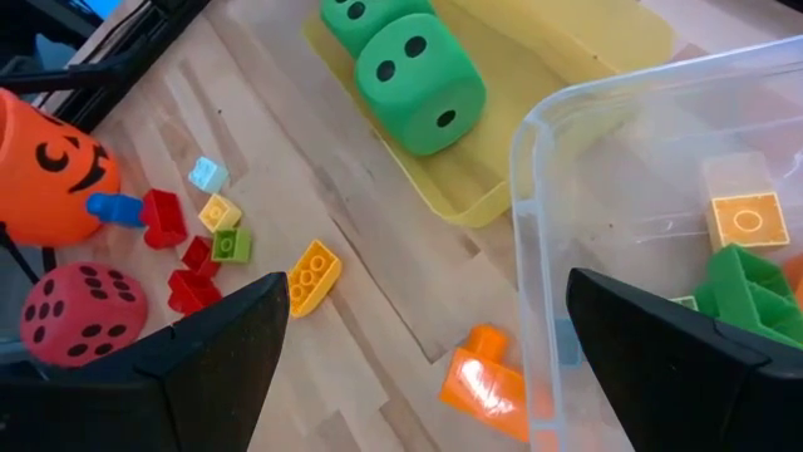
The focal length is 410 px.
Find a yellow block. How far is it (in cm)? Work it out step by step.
Position in the image: (316, 270)
Opposite edges: (292, 268), (325, 293)
Span in pixels = √((325 - 292)² + (293 - 268)²) = 41 px
True span ≈ 3.8 cm
Depth = focal length × true span / span in pixels = 410 × 3.8 / 41 = 38.0 cm
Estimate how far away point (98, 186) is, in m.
0.495
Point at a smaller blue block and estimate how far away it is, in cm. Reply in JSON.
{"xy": [116, 209], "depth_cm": 46.6}
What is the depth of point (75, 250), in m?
0.541
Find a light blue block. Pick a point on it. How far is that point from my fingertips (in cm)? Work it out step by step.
Where the fingertips would meet: at (438, 294), depth ≈ 10.9 cm
Light blue block: at (210, 173), depth ≈ 44.4 cm
Ahead = object depth - fingertip depth = 44.4 - 10.9 = 33.5 cm
Right of the fingertips ≈ -21.6 cm
Down from the fingertips ≈ -7.4 cm
Total distance = √(ahead² + right² + down²) = √(33.5² + (-21.6)² + (-7.4)²) = 40.5 cm
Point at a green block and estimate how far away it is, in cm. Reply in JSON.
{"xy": [419, 80], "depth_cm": 28.8}
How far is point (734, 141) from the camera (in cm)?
27.2
